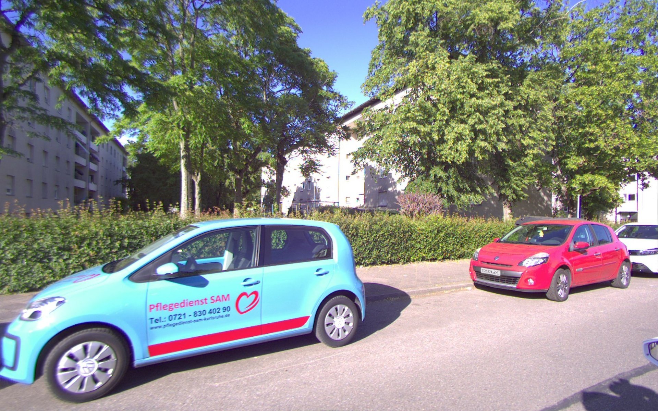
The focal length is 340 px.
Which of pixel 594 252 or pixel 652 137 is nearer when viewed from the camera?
pixel 594 252

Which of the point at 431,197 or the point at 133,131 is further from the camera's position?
the point at 133,131

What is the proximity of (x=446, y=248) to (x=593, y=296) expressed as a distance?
445 cm

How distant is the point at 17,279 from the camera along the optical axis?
561cm

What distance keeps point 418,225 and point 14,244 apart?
30.1 feet

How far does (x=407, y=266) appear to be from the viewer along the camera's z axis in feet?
31.4

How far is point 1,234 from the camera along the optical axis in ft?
18.0

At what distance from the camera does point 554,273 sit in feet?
20.4

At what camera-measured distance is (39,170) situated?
96.8 ft

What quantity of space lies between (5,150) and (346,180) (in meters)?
38.1

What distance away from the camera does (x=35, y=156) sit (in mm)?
28699

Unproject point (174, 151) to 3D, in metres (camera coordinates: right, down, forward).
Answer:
(-8.15, -2.84, 17.53)

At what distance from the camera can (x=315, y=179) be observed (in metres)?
51.9

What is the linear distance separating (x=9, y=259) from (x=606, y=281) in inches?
460

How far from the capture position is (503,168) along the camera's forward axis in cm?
1973

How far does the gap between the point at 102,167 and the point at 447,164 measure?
180ft

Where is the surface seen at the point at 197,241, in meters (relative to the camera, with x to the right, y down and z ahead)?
(-1.35, 0.32, 3.40)

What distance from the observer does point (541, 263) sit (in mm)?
6199

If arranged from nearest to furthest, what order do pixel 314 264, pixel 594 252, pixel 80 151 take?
pixel 314 264 → pixel 594 252 → pixel 80 151

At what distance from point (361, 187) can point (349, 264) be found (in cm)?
3939

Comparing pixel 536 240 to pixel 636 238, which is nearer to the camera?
pixel 536 240

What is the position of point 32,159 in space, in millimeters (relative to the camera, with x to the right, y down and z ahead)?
(-24848, -3901, 28040)

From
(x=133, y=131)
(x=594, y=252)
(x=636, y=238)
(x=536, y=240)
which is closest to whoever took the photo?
(x=594, y=252)
